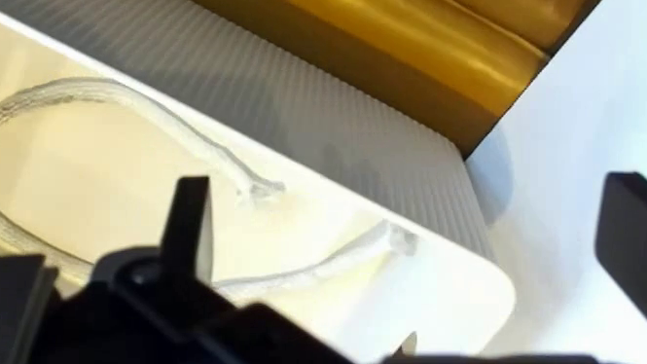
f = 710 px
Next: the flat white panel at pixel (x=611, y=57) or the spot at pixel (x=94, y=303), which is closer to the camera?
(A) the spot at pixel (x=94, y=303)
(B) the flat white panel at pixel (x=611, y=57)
(A)
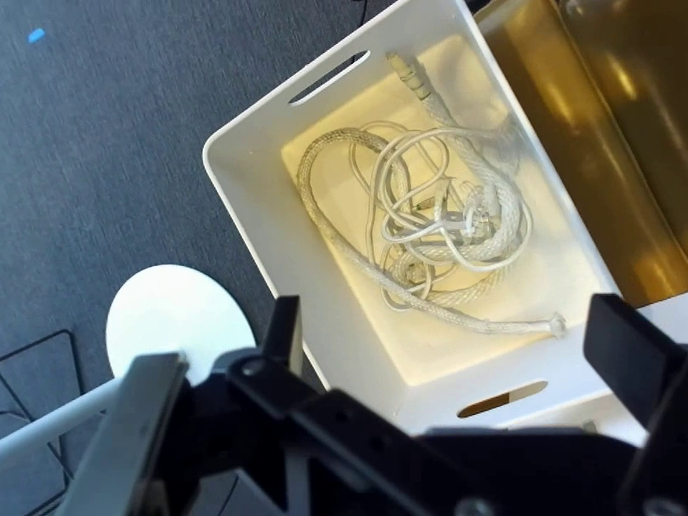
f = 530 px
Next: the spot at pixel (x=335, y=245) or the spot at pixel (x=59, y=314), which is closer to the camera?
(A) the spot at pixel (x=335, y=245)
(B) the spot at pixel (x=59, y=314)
(A)
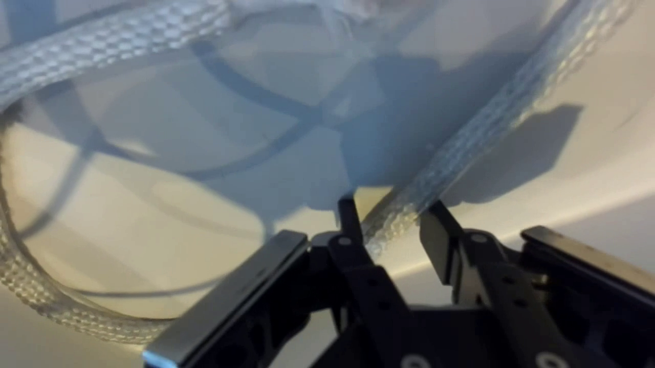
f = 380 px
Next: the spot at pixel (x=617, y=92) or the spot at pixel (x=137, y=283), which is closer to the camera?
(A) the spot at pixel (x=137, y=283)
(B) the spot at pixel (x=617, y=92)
(B)
